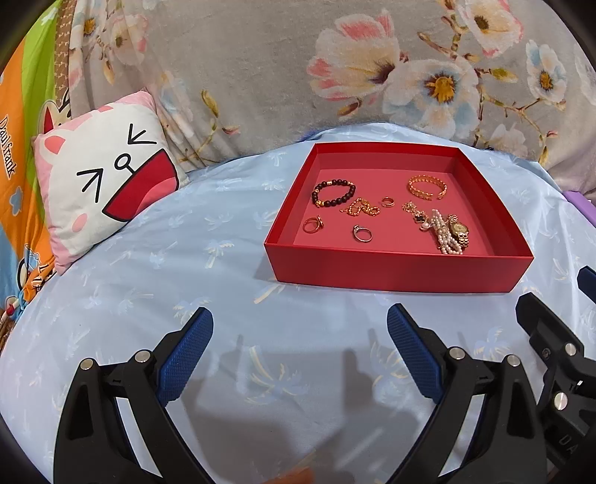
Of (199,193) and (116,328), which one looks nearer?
(116,328)

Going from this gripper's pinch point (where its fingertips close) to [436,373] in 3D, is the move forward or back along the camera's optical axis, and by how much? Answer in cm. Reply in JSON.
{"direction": "back", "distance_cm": 7.1}

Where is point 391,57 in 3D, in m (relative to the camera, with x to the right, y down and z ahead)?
(0.168, -0.332, 0.287)

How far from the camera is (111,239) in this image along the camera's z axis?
33.4 cm

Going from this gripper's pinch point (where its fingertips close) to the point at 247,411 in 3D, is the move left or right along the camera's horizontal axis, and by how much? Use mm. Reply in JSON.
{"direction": "left", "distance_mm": 33}

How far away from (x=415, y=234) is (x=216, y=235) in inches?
9.67

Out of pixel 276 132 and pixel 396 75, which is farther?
pixel 276 132

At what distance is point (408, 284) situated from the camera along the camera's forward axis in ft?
0.560

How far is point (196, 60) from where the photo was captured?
330 millimetres

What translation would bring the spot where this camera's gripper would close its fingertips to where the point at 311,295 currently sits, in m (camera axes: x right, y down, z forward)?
(0.012, 0.011, 0.063)

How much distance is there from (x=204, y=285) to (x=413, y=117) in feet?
1.522

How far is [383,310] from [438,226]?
0.117 metres

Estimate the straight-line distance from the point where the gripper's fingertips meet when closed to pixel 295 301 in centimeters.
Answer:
6.2

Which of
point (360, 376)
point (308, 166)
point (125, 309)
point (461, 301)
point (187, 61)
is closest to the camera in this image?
point (360, 376)

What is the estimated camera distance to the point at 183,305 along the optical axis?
0.647ft

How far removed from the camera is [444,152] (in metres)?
0.292

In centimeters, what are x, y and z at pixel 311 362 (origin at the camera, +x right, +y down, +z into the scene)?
(0.9, 8.4, 14.3)

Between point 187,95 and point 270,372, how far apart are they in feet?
1.772

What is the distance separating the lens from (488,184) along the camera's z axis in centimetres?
19.9

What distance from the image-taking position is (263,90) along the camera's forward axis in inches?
14.96

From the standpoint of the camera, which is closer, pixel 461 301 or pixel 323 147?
pixel 461 301

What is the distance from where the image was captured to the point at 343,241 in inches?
9.50

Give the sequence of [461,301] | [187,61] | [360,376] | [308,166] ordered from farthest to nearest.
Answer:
[187,61], [308,166], [461,301], [360,376]

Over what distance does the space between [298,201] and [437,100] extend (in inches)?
14.12

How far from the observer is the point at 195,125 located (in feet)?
1.475

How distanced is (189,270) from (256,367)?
0.145 metres

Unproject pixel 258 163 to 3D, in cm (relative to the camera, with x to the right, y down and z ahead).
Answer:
(-7.7, -15.4, 42.7)
